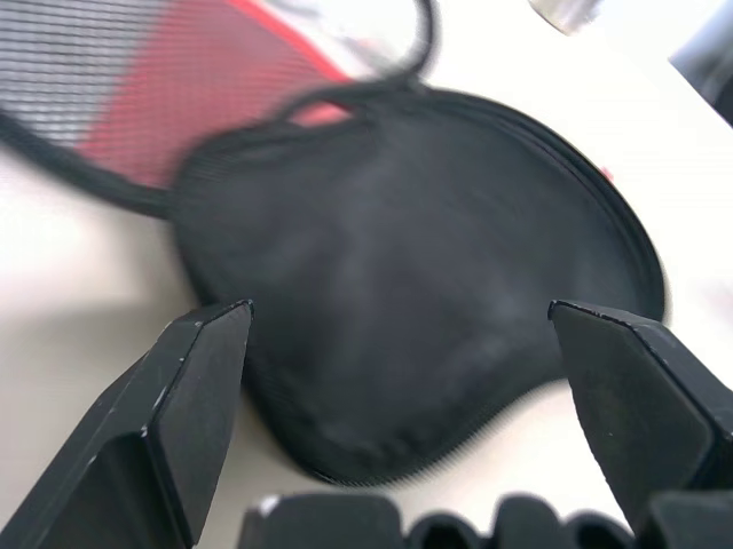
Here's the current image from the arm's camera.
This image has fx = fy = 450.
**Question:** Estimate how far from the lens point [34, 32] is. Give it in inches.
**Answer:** 6 inches.

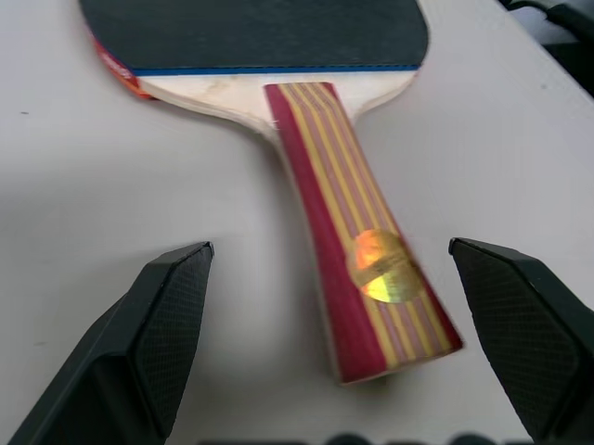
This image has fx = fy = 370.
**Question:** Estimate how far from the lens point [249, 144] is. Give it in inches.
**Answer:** 5 inches.

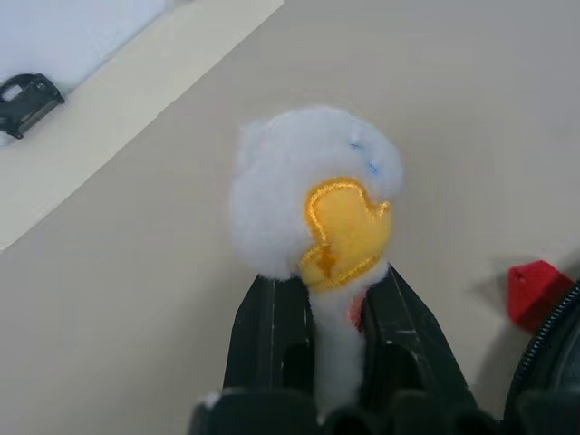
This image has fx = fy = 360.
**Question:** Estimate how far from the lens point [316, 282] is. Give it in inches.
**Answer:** 3 inches.

